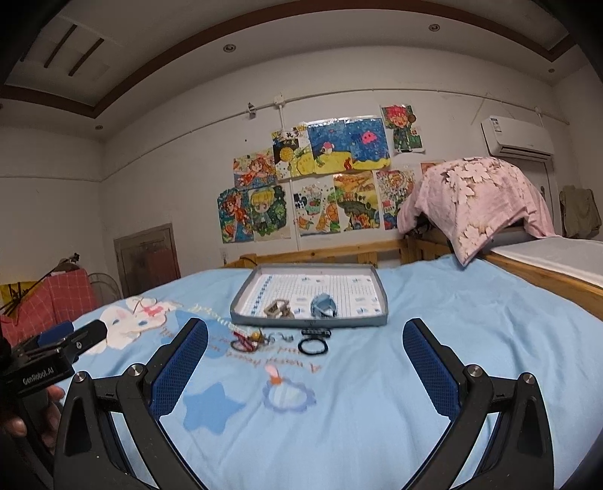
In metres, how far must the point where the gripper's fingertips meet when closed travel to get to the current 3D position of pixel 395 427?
0.172

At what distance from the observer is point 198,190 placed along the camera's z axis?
1.591 metres

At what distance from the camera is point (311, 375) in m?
0.302

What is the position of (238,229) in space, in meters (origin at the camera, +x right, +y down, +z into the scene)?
(-0.452, -0.175, 1.574)

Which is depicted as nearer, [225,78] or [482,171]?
[482,171]

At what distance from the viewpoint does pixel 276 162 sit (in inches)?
57.57

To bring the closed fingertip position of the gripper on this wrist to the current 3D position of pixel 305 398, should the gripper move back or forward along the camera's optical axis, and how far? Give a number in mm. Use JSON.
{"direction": "forward", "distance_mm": 120}

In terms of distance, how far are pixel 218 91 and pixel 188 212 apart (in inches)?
41.05

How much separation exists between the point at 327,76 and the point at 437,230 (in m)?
1.299

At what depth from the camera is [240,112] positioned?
4.762ft

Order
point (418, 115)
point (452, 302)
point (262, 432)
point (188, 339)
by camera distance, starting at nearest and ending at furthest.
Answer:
point (188, 339) < point (262, 432) < point (452, 302) < point (418, 115)

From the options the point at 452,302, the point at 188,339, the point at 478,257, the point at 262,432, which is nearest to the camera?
the point at 188,339

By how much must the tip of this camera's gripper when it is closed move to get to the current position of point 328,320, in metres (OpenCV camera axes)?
(0.050, 0.098, 0.334)

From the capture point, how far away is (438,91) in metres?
1.174

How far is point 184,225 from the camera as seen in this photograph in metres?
1.654

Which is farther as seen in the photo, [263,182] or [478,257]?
[263,182]

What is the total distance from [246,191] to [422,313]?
1.395 meters

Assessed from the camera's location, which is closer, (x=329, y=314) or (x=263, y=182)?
(x=329, y=314)

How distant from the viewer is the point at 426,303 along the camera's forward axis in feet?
1.477

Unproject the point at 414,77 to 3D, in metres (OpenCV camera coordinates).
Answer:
(0.816, -1.307, 1.190)

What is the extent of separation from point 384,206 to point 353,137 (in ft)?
1.628

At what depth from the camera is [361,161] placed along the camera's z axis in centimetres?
136.9

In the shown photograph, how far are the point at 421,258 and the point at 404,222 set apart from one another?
25.0 cm

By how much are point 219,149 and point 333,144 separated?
0.838m

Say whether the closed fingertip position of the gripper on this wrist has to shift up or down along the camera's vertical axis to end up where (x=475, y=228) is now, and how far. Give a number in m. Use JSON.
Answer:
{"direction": "up", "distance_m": 0.116}

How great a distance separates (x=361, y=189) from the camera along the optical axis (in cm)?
139.5

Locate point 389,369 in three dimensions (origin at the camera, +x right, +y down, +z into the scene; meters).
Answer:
(0.113, 0.152, 0.265)
